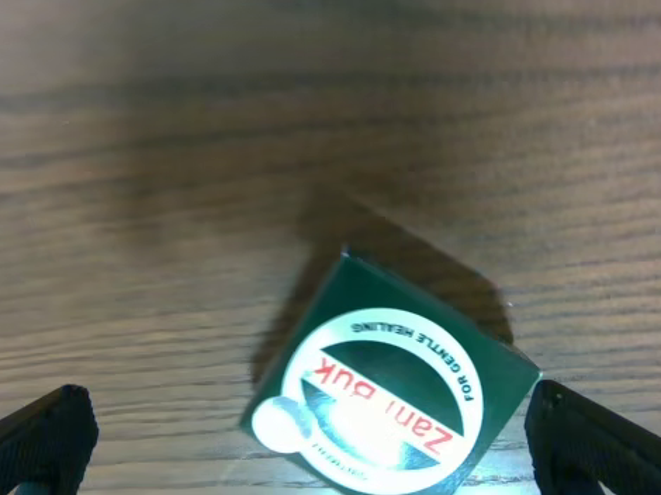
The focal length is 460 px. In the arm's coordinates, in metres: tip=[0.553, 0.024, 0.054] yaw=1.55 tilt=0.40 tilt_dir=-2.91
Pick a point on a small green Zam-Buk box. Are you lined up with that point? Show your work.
Small green Zam-Buk box: pixel (393, 386)
Spot straight below the gripper: (309, 352)
Error right in the image ≈ 0.024 m
Error up in the image ≈ -0.008 m
Image right, in the arm's axes = (cos(yaw), sin(yaw)) = (cos(1.55), sin(1.55)) = (0.021, 1.000)
Image up, in the arm's axes = (-sin(yaw), cos(yaw)) = (-1.000, 0.021)
Move = error right · image right + error up · image up = 0.024 · (0.021, 1.000) + (-0.008) · (-1.000, 0.021) = (0.009, 0.024) m
New position = tip + move = (0.553, 0.024) + (0.009, 0.024) = (0.562, 0.048) m
Length of the move = √(0.009² + 0.024²) = 0.026 m
Lined up (within 0.02 m)? 0.026 ≥ 0.02, so no
